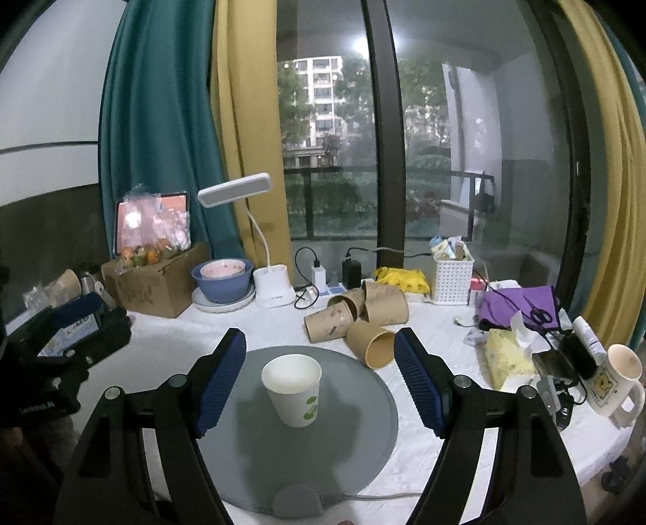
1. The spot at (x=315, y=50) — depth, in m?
Roughly 0.659 m.
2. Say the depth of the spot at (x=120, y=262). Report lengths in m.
Roughly 0.490 m.
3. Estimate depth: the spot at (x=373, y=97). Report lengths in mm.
Roughly 714 mm.
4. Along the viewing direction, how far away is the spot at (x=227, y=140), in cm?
Roughly 54.3 cm.
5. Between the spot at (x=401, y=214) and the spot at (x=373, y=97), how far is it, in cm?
Roughly 43.5 cm.
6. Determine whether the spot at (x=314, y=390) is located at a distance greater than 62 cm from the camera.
No.
